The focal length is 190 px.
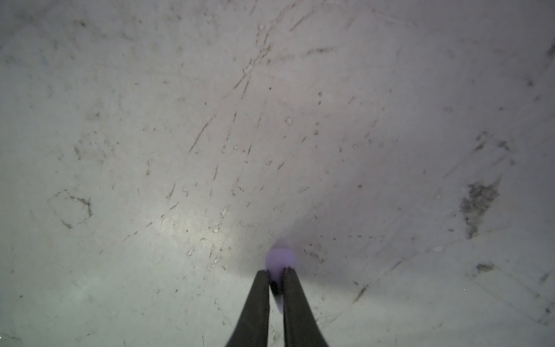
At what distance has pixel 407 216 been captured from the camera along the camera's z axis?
0.327 feet

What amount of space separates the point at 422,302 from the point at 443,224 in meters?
0.043

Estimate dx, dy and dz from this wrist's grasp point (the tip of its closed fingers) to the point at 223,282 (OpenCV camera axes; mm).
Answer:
(-28, 11, 16)

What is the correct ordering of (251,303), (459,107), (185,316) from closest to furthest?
(251,303)
(459,107)
(185,316)

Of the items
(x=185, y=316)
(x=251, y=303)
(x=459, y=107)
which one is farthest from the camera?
(x=185, y=316)

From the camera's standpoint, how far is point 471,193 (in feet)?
0.317

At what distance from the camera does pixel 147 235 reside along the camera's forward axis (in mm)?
108

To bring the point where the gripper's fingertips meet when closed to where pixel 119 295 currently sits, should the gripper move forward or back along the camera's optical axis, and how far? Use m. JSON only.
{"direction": "forward", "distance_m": 0.021}

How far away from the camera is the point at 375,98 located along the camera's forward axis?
3.62 inches

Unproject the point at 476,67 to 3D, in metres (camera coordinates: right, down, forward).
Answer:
(0.092, -0.042, 0.088)

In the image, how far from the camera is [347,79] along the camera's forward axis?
91mm

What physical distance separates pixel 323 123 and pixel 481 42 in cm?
7.6

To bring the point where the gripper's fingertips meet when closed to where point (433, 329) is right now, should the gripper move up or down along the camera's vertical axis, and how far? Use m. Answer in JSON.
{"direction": "down", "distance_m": 0.034}

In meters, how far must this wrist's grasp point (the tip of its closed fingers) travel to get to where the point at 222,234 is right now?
0.034

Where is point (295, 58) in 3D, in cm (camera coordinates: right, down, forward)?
(1.0, -4.8, 9.1)

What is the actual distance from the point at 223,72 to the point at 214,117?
0.067ft

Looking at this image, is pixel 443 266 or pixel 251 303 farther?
pixel 443 266

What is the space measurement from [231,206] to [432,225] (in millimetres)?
104

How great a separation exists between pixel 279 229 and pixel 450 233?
3.47 inches

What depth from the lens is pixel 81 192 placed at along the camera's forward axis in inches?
4.19

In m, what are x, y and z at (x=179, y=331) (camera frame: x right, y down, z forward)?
(-0.057, 0.092, 0.117)

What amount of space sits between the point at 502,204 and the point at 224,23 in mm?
158

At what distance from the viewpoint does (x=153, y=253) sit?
110 mm

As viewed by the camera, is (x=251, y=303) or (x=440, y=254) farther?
(x=440, y=254)

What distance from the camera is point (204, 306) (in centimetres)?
11.3

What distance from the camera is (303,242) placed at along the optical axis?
0.343 feet

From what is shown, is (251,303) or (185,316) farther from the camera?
(185,316)
